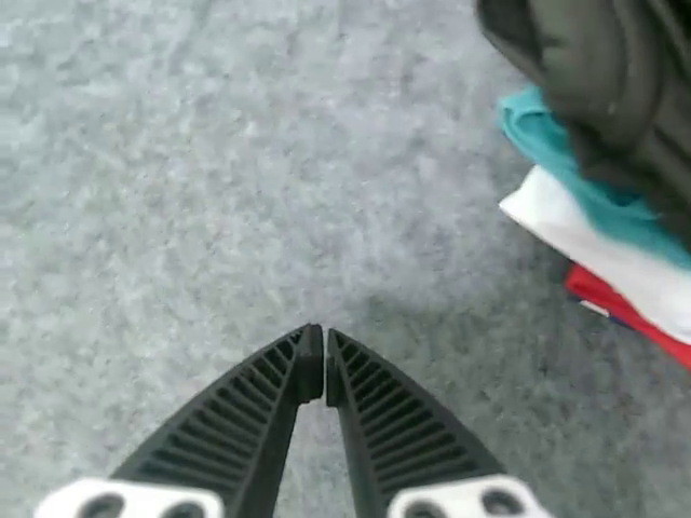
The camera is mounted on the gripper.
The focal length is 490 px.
**Question:** The point at x=293, y=127 and the point at x=555, y=438: which is further from the camera?
**Answer:** the point at x=293, y=127

**Question:** i need the depth for the point at x=430, y=367
**Answer:** 0.150 metres

**Question:** What distance is there between the point at x=84, y=263 and the point at x=262, y=174?
**Answer:** 0.066 metres

**Question:** Of the two, the point at x=380, y=444 and the point at x=262, y=174, which one is farther back?
**Answer:** the point at x=262, y=174

**Question:** Let me know the depth of the point at x=361, y=185.
**Answer:** 0.165 metres

**Question:** Next, the distance between the point at x=430, y=367 and the point at x=361, y=185.
**Answer:** 0.064 metres

